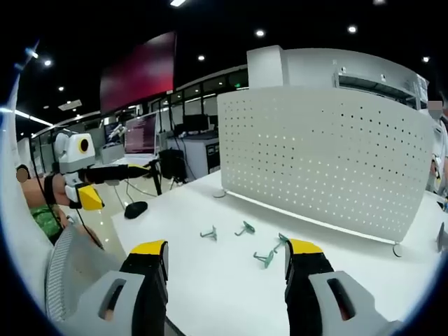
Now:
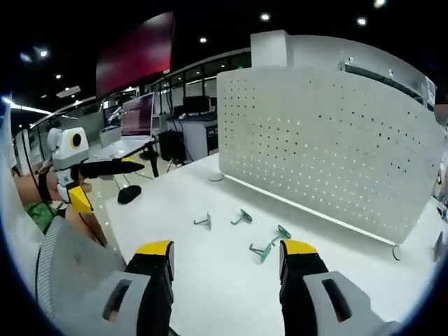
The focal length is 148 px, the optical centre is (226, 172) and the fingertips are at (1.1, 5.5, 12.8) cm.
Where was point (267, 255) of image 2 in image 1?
[270, 262]
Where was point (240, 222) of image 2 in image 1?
[243, 233]
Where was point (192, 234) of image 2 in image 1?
[199, 246]
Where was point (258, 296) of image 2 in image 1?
[262, 302]
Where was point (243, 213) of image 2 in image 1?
[246, 224]
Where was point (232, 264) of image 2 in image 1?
[238, 271]
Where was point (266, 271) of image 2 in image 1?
[269, 276]
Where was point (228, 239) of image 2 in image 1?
[233, 249]
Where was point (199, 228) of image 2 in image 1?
[205, 240]
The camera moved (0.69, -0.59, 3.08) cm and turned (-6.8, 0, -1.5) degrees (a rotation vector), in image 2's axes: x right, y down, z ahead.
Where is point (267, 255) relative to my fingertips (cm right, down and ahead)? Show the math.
In image 1: (270, 262)
Lens distortion: too large to triangulate
Depth ≈ 25.1 cm
Right of the camera ≈ 8.1 cm
Down from the camera ≈ 16.3 cm
From the fingertips = (right, down, depth) - fingertips = (8.1, 16.3, 25.1) - (1.1, 5.5, 12.8) = (7.0, 10.8, 12.3) cm
Between the fingers? no
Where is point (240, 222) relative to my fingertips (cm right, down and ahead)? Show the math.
In image 1: (243, 233)
Lens distortion: small
Corrected for the turn = (243, 233) rotated by (6.8, 0, 1.5) degrees = (241, 214)
Parallax in y = 214 - 222 = -8 px, too small to triangulate
Depth ≈ 34.7 cm
Right of the camera ≈ 3.5 cm
Down from the camera ≈ 12.2 cm
From the fingertips = (right, down, depth) - fingertips = (3.5, 12.2, 34.7) - (1.1, 5.5, 12.8) = (2.4, 6.7, 21.9) cm
Between the fingers? no
